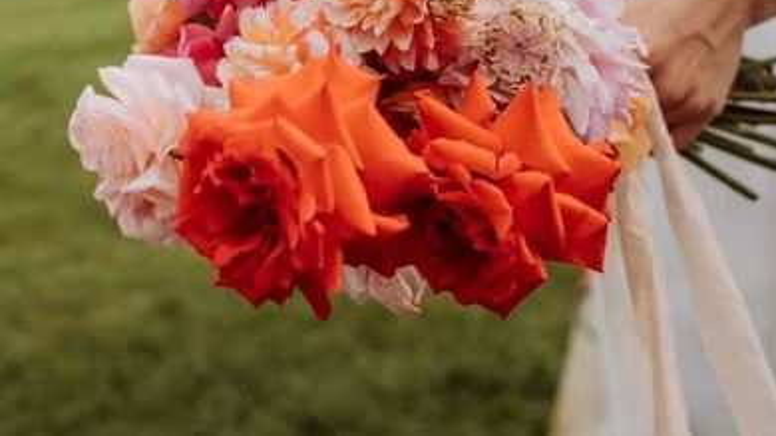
width (the orange rose at (295, 182)): 0.1 metres
distance from camera to the bridal bouquet at (375, 66): 1.5 metres
